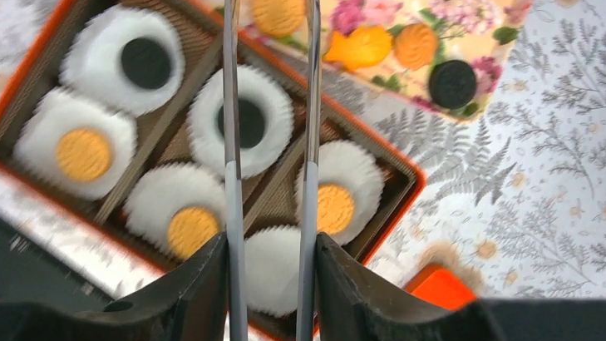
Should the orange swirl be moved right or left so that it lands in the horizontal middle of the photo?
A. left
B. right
A. left
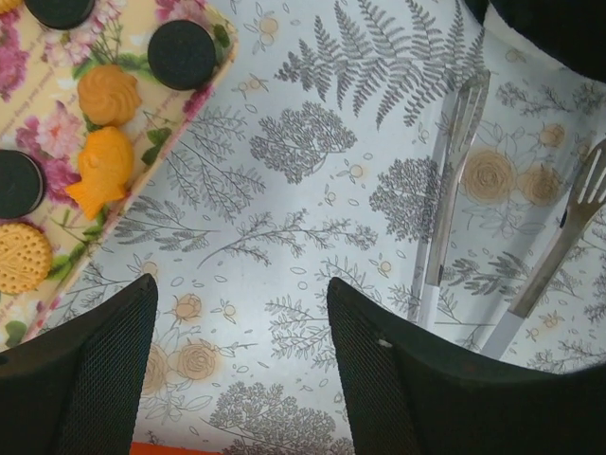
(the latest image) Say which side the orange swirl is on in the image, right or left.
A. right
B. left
B. left
